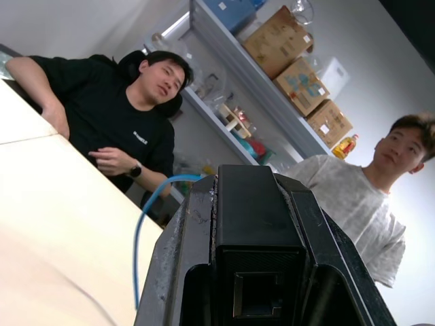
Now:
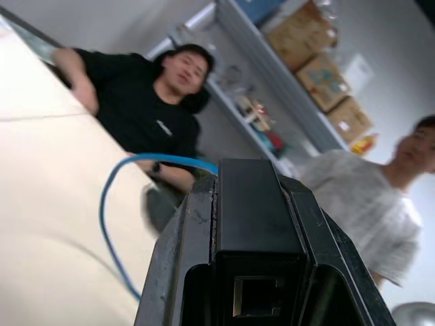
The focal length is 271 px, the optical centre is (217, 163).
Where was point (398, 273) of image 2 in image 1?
[387, 273]
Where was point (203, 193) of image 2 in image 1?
on the gripper
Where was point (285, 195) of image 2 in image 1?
on the gripper
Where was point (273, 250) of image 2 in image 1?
on the gripper
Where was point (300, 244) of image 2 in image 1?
on the gripper
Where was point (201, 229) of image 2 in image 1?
on the gripper
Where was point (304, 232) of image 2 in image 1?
on the gripper
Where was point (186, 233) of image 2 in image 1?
on the gripper
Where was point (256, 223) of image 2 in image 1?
on the gripper
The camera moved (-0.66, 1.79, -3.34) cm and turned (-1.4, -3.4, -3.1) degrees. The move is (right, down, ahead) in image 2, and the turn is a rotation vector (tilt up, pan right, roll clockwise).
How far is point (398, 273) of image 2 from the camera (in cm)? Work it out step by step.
Same point in image 1: (387, 273)
Lens distortion: small
With the camera's turn undone = (387, 273) rotated by (1.4, 3.4, 3.1) degrees = (402, 279)
Shift in y = 279 − 273 = 6 px, too small to triangulate
Depth ≈ 105.4 cm
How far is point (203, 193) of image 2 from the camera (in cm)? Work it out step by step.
Same point in image 1: it moves with the camera, so can't triangulate
Depth ≈ 7.6 cm
